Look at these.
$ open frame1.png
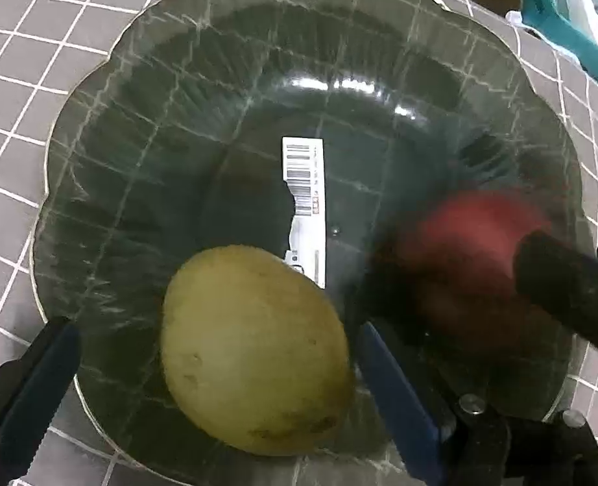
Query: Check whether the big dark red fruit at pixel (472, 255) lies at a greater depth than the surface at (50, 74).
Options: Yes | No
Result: No
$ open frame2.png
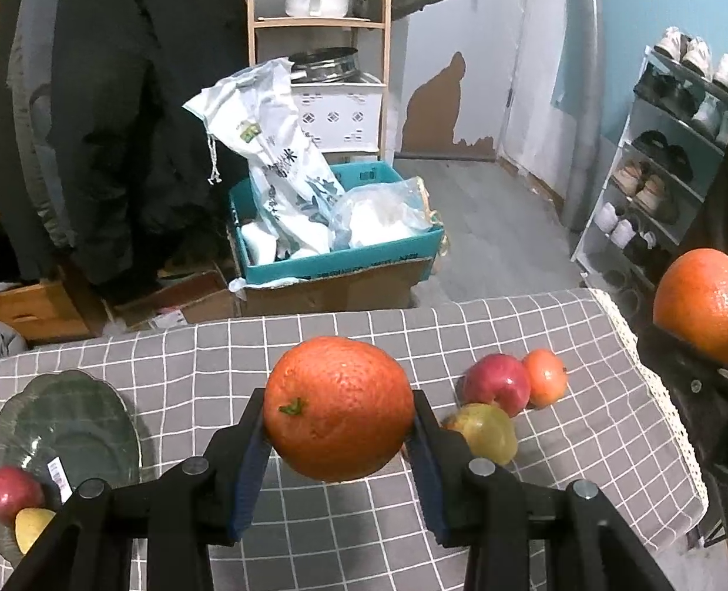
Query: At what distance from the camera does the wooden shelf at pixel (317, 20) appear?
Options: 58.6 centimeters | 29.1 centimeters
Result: 58.6 centimeters
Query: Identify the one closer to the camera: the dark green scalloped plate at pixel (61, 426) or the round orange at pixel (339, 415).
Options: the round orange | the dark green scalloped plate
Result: the round orange
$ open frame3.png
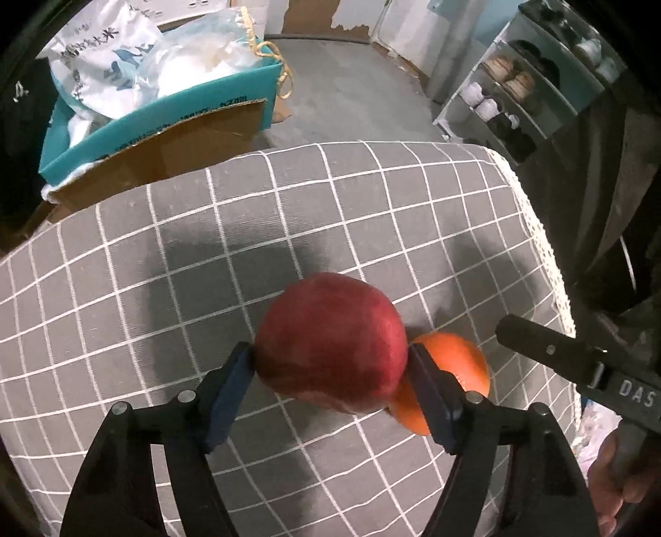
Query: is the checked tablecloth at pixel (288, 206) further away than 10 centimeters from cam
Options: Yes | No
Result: Yes
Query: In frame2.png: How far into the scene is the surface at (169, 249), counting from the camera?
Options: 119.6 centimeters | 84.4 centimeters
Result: 84.4 centimeters
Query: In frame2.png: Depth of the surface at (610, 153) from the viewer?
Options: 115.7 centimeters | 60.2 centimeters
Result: 115.7 centimeters
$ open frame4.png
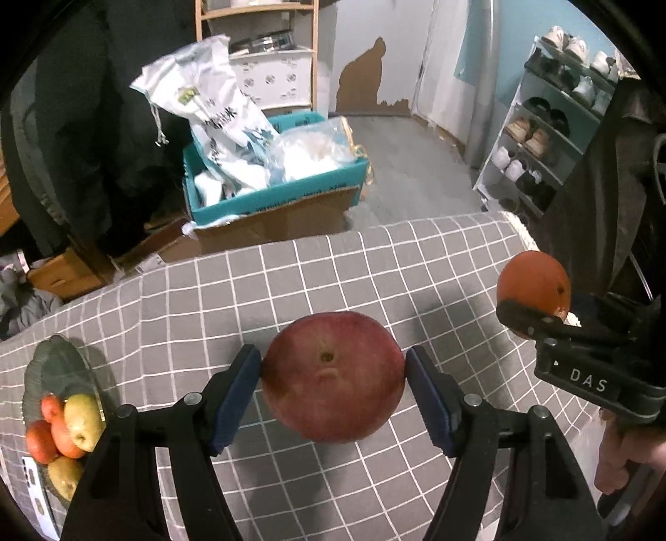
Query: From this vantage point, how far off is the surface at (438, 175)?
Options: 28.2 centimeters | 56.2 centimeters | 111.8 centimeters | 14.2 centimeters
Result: 111.8 centimeters
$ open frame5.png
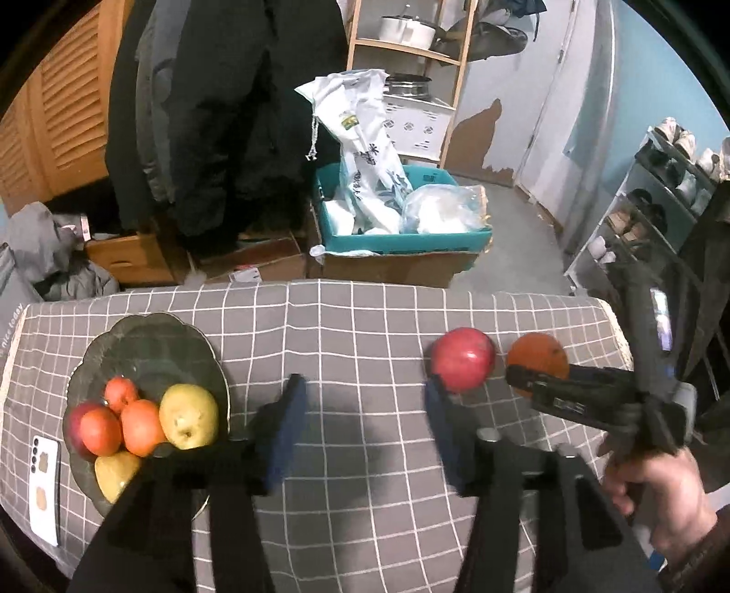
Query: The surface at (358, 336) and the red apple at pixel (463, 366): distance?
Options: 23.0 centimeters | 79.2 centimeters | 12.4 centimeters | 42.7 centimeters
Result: 12.4 centimeters
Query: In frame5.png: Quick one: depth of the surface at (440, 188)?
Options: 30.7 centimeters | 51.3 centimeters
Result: 51.3 centimeters
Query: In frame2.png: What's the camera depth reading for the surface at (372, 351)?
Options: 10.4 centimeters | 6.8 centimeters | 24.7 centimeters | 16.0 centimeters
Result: 10.4 centimeters
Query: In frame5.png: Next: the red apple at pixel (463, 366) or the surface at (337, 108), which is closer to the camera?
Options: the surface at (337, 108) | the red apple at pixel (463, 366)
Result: the red apple at pixel (463, 366)
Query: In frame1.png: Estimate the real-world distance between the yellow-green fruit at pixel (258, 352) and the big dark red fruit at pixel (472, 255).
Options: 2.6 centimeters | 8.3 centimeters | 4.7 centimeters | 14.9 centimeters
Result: 8.3 centimeters
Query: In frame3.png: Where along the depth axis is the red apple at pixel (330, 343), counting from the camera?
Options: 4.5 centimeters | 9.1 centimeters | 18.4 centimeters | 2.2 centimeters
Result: 9.1 centimeters
